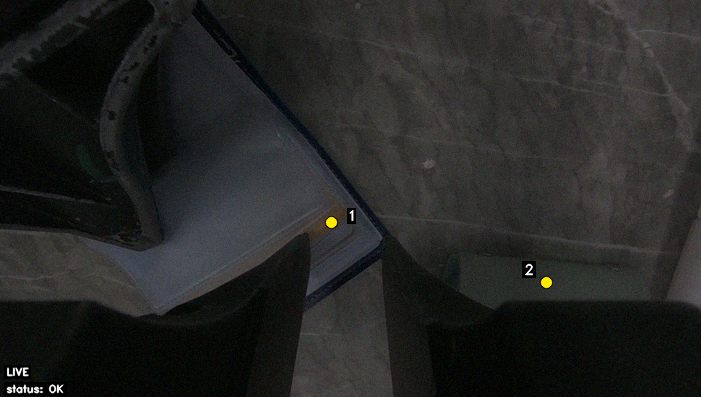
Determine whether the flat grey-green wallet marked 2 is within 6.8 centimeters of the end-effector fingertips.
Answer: nope
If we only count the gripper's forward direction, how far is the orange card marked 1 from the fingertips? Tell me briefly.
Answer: 1.1 centimeters along the approach axis.
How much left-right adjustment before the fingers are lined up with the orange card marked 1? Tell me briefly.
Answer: Maybe 0.6 centimeters to the left.
